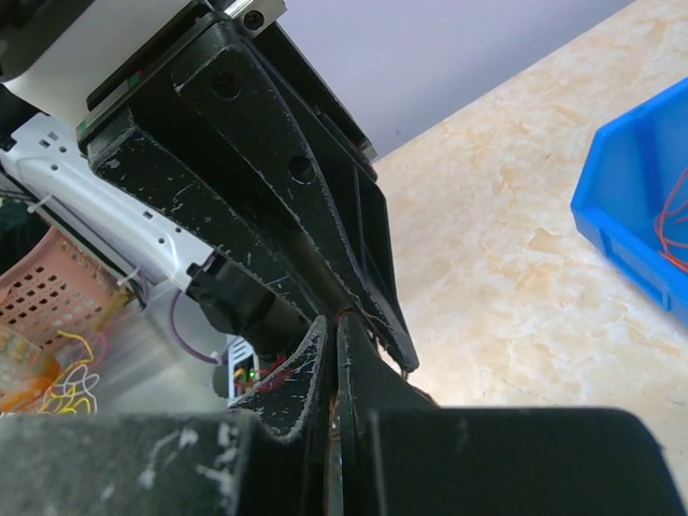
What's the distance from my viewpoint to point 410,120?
I'd say 75.1 cm.
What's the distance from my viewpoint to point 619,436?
I'd say 3.2 cm.
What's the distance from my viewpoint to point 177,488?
I'd say 3.0 cm.
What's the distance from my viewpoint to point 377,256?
I'd say 17.4 cm.
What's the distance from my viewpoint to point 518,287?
I'd say 43.5 cm.
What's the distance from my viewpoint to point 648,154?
I'd say 36.3 cm.
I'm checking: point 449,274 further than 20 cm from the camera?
yes
